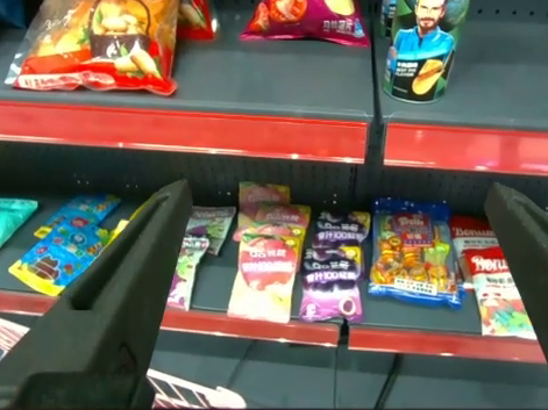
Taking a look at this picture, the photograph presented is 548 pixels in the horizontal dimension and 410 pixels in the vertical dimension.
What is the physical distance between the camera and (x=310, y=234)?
0.777 metres

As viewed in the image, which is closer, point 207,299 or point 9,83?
point 9,83

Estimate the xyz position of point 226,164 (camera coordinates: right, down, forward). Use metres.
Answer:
(-0.097, -0.085, 0.808)

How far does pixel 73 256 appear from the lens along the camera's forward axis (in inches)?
30.42

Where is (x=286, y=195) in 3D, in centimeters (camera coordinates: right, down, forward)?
(3.1, -1.9, 82.7)

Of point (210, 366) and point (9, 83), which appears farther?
point (210, 366)

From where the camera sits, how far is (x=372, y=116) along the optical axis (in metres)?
0.362

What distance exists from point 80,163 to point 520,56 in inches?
33.25

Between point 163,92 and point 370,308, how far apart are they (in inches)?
18.83

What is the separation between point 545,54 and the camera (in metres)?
0.449

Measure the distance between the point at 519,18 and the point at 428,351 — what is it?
0.558 m

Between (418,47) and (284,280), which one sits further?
(284,280)

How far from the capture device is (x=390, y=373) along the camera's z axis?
0.951 meters

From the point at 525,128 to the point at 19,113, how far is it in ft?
1.683

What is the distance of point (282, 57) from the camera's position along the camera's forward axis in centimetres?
46.8

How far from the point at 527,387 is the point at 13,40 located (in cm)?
128.9

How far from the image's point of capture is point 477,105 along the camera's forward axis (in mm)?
359

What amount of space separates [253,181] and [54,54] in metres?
0.458

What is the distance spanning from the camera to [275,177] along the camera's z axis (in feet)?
2.654

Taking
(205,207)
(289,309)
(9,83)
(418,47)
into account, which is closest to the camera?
(418,47)

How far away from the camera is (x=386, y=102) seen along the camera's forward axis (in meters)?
0.379

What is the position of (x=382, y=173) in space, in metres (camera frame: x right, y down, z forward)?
(0.225, -0.064, 0.760)

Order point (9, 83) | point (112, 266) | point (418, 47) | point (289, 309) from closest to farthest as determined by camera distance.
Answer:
point (112, 266), point (418, 47), point (9, 83), point (289, 309)
